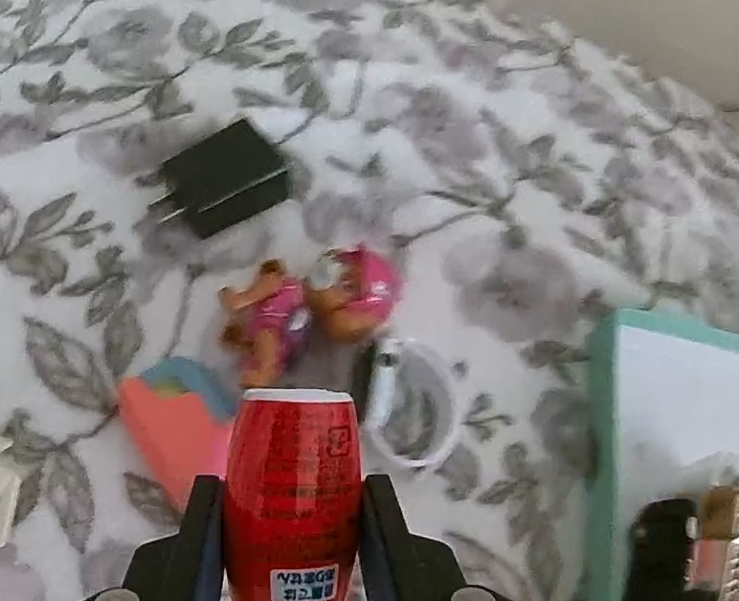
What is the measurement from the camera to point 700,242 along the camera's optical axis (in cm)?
34.6

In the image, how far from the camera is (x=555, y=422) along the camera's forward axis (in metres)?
0.272

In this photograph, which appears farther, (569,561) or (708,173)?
(708,173)

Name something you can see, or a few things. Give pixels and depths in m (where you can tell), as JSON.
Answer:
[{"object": "white ring", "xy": [418, 413]}, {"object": "pink ball-shaped toy", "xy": [361, 288], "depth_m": 0.244}, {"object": "red bottle", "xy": [294, 509], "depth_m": 0.100}, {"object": "coral eraser", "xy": [174, 442], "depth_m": 0.211}, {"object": "black charger plug", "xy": [227, 178], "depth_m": 0.268}]

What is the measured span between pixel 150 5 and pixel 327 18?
0.127 meters

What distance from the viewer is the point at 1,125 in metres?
0.291

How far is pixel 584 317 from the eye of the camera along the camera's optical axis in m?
0.302

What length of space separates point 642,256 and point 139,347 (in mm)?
289

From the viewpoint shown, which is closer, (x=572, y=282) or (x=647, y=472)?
(x=647, y=472)

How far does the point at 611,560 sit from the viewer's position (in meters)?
0.217

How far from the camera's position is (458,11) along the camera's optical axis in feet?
1.368

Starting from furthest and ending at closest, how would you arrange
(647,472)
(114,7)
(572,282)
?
(114,7)
(572,282)
(647,472)

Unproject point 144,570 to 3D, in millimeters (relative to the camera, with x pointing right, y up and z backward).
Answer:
(-36, -44, -84)

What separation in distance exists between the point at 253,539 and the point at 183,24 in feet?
1.189

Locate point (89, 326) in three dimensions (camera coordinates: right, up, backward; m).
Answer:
(-0.127, -0.011, -0.246)

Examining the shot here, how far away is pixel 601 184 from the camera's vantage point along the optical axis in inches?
13.76

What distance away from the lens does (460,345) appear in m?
0.280

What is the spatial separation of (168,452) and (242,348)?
61mm
